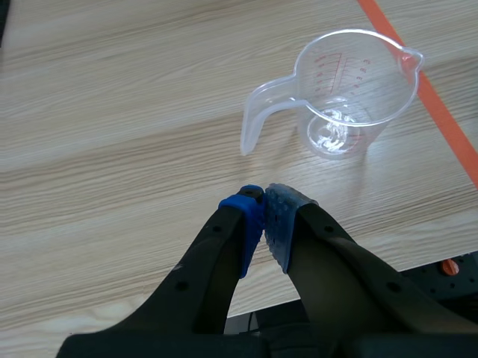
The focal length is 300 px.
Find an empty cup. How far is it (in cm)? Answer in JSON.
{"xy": [352, 98], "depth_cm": 30.9}
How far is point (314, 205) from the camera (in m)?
0.09
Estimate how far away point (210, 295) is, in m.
0.07
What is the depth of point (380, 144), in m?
0.30
